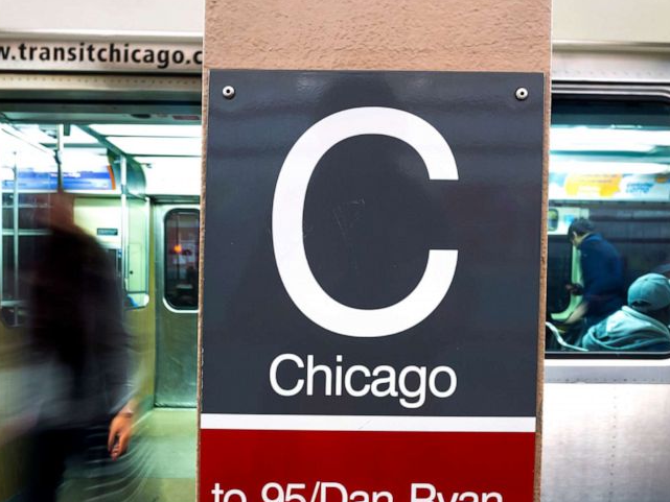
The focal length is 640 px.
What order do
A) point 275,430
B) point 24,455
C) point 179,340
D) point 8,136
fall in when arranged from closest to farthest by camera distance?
point 275,430 < point 24,455 < point 8,136 < point 179,340

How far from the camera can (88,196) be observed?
502 centimetres

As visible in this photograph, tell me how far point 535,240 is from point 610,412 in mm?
1666

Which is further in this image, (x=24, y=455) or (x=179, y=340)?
(x=179, y=340)

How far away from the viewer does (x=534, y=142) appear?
3.54ft

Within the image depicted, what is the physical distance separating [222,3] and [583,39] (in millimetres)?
1795

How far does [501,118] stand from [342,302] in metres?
0.41

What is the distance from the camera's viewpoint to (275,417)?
1.06m

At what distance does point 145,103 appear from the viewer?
267cm

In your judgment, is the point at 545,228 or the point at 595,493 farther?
the point at 595,493

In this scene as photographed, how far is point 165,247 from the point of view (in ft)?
17.5

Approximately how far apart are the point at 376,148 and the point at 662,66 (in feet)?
6.35

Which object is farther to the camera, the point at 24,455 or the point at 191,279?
the point at 191,279

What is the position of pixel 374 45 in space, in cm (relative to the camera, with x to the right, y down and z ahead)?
(7, -35, 110)

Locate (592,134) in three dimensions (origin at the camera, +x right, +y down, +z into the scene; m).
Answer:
(1.04, -0.47, 2.57)

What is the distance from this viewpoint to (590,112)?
258 cm

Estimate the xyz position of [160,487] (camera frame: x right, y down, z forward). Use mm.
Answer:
(-1004, 1370, 3658)

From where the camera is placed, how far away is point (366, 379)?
1057 mm

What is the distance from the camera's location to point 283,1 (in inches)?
43.9

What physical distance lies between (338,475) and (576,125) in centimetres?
201

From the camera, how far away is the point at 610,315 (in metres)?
2.53

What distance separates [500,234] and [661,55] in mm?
1881

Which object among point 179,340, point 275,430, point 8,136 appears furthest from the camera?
point 179,340
